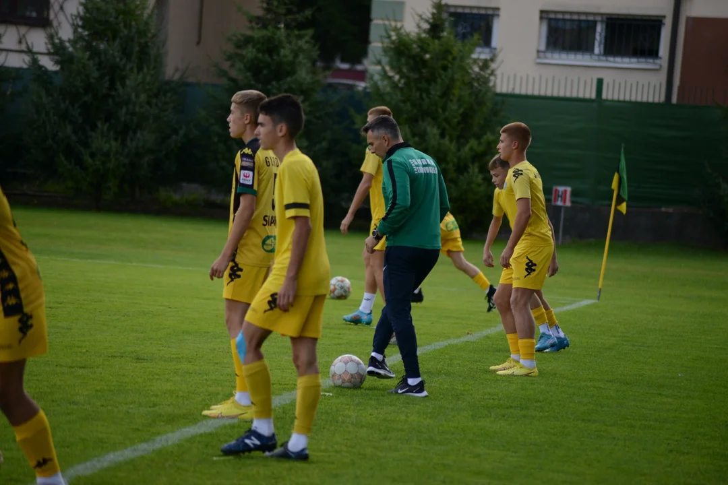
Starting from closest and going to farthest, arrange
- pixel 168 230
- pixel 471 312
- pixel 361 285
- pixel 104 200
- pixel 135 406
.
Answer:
1. pixel 135 406
2. pixel 471 312
3. pixel 361 285
4. pixel 168 230
5. pixel 104 200

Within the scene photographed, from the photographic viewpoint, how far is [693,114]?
44187 mm

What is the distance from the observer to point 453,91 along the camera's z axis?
43687mm

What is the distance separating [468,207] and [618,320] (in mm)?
21139

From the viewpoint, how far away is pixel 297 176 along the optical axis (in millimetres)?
9625

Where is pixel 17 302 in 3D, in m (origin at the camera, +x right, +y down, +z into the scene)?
(-1.59, 0.27, 8.21)

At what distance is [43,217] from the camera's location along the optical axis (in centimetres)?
4219

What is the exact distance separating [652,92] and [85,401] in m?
41.5

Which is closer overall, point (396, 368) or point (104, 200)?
point (396, 368)

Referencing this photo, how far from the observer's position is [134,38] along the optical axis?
47.5 m

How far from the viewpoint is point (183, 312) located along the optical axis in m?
20.3

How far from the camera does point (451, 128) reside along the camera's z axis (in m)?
43.7

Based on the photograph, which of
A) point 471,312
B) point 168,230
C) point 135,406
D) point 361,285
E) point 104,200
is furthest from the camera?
point 104,200

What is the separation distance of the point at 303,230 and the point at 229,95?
37970mm

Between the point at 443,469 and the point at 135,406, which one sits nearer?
the point at 443,469

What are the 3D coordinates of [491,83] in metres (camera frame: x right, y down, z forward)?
(3.26, -4.07, 45.94)

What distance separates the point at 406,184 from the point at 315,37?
58398mm

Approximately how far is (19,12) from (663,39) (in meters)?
19.6

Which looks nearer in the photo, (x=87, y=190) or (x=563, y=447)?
(x=563, y=447)

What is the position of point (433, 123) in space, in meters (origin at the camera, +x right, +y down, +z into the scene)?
(1.67, -2.88, 43.37)

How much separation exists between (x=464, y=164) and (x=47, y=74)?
12.0 m

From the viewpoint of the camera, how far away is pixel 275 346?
16.9m

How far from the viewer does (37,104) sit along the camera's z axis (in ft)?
152
